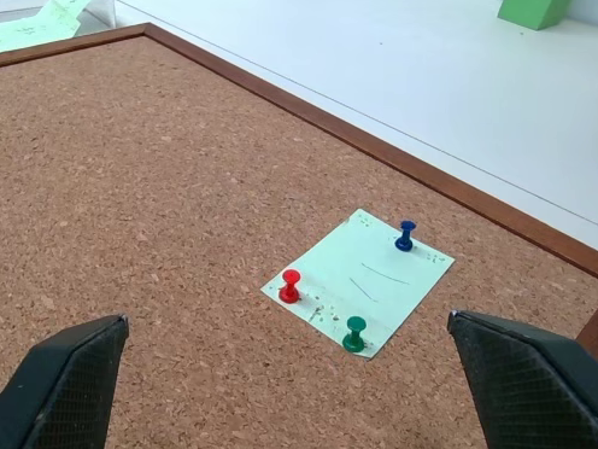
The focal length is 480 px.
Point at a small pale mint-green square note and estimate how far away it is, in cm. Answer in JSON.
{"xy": [357, 281], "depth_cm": 19.6}
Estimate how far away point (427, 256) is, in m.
0.210
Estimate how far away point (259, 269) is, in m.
0.196
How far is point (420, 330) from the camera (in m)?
0.180
